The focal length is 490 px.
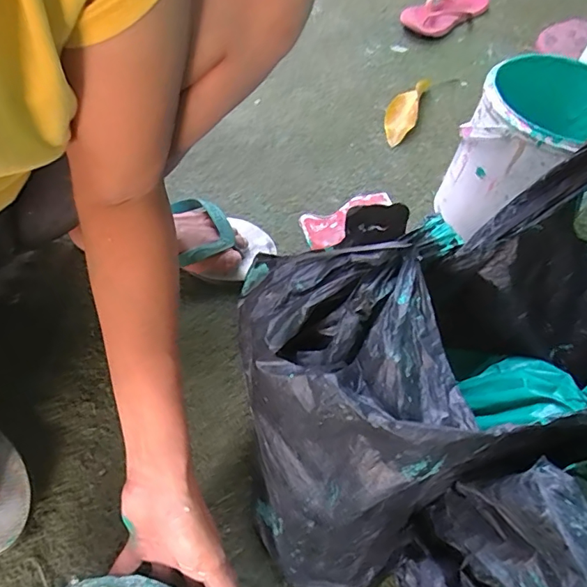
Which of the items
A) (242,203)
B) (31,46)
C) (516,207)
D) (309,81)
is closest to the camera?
(31,46)

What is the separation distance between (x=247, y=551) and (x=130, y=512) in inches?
5.93

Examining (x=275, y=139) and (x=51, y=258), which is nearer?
(x=51, y=258)

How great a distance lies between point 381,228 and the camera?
38.0cm

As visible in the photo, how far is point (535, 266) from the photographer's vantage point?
0.410 meters

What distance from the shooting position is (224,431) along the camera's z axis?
0.496 metres

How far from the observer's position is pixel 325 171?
2.475ft

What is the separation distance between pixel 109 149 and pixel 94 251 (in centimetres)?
8.8

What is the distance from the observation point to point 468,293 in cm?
45.5

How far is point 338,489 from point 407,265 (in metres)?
0.153

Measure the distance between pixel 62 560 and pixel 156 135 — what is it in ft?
1.224

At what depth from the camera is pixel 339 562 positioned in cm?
35.8

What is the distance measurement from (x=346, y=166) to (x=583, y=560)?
617mm

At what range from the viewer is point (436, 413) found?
0.296 metres

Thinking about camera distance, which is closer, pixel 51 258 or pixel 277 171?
pixel 51 258

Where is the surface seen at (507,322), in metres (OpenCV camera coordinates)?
(0.183, 0.025, 0.428)

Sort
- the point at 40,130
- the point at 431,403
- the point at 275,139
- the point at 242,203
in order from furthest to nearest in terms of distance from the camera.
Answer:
1. the point at 275,139
2. the point at 242,203
3. the point at 431,403
4. the point at 40,130

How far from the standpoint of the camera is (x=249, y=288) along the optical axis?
0.377m

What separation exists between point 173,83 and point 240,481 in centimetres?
35.8

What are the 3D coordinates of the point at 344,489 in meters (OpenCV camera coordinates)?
(0.033, 0.126, 0.312)

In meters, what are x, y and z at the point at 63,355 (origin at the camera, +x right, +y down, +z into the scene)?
(-0.272, 0.074, 0.561)

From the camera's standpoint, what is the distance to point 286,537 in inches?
14.58

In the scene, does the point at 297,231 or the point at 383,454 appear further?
the point at 297,231
